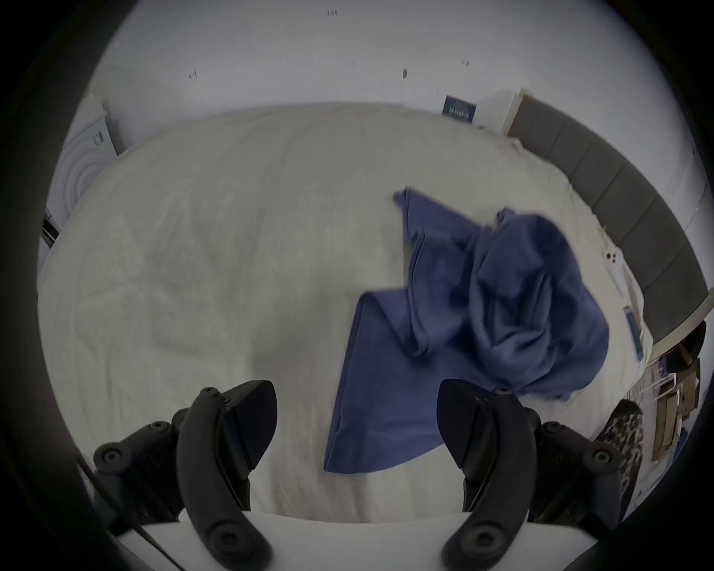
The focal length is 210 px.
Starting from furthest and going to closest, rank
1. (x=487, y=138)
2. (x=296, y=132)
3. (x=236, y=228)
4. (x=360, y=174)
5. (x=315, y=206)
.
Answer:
(x=487, y=138), (x=296, y=132), (x=360, y=174), (x=315, y=206), (x=236, y=228)

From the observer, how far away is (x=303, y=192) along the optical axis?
0.828 ft

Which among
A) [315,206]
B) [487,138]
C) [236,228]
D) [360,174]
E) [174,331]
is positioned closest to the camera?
[174,331]

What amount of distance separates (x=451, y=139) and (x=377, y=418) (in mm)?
659

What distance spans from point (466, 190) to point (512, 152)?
53.9cm

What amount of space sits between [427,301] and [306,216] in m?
0.160

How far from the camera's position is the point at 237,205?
23.1 cm

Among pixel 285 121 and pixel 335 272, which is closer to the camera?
pixel 335 272

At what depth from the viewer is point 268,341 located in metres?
0.154

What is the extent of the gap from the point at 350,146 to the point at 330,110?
360mm

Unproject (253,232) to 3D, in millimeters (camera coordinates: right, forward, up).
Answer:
(-115, 210, 59)

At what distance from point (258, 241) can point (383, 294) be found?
5.49 inches

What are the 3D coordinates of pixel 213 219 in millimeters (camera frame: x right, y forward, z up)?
(-180, 215, 83)

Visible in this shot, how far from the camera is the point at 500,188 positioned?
33.5cm

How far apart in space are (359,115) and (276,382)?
0.693 metres

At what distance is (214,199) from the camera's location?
23.5 cm

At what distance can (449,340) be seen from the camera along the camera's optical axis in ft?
0.533

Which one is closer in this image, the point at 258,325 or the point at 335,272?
the point at 258,325

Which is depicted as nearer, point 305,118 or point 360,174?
point 360,174

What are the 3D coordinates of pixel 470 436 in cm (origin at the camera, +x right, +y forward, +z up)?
(4.5, 6.2, -6.0)

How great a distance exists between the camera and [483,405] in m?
0.063

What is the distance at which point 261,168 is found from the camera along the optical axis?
28.1 cm

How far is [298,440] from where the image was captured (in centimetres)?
11.9
